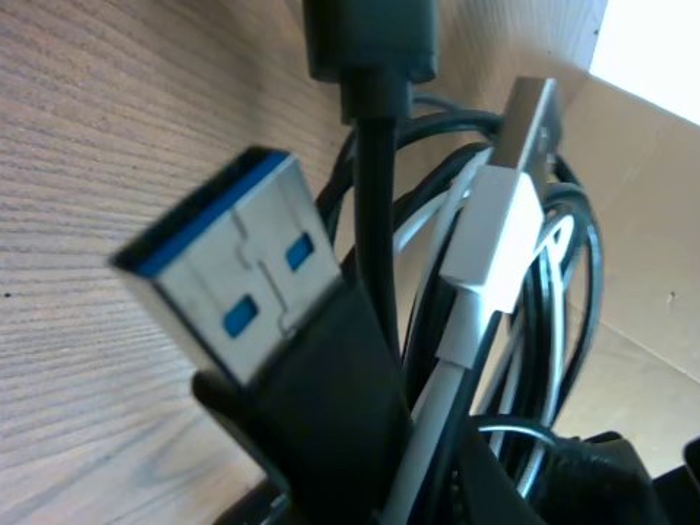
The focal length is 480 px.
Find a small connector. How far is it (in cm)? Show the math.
Pixel: (228, 269)
Edges: (169, 331), (314, 210)
Apparent span = √((314 - 169)² + (331 - 210)²) = 189 px
True span ≈ 1.9 cm
Distance = focal length × true span / apparent span = 480 × 1.9 / 189 = 4.8 cm
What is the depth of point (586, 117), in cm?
94.4
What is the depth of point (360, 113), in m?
0.076
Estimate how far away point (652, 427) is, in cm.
86.2
